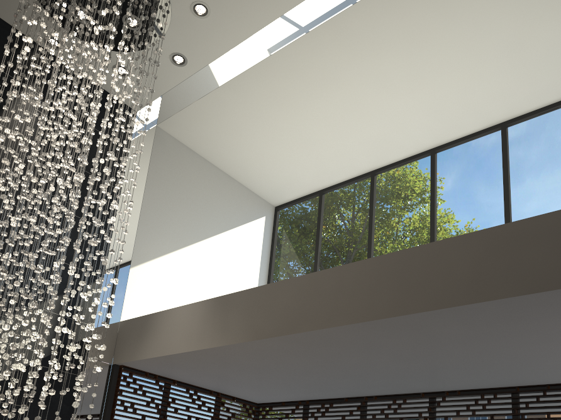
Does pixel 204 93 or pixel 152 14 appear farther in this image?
pixel 204 93

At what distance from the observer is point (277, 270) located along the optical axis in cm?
809

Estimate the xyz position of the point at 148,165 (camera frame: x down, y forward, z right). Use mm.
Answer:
(-527, 6989, -1625)

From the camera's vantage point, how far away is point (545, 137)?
6.23 metres

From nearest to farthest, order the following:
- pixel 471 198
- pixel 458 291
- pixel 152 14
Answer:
pixel 458 291 → pixel 152 14 → pixel 471 198

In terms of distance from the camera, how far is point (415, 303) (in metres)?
3.60

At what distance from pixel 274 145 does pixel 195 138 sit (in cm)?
103

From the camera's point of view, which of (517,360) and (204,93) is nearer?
(517,360)

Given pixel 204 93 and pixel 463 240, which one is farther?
pixel 204 93

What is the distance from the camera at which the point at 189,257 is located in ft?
23.1

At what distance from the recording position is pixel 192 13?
19.0 feet

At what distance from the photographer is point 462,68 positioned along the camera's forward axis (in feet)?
19.9

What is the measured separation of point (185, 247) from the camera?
7.05 m

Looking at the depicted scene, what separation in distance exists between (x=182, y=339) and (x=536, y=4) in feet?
14.5

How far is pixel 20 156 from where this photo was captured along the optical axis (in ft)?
17.0

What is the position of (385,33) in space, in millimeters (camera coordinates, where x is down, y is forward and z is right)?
(-1659, 5784, 1013)

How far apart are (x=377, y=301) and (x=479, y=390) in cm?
231

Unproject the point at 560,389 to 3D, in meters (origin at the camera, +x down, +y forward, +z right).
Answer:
(1.62, 4.76, 2.58)

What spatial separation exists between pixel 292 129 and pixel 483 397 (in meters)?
3.90

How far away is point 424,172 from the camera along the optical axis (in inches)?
280

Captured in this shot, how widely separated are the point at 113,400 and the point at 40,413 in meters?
0.77

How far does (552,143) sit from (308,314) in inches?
144

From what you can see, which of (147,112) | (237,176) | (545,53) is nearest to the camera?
(545,53)
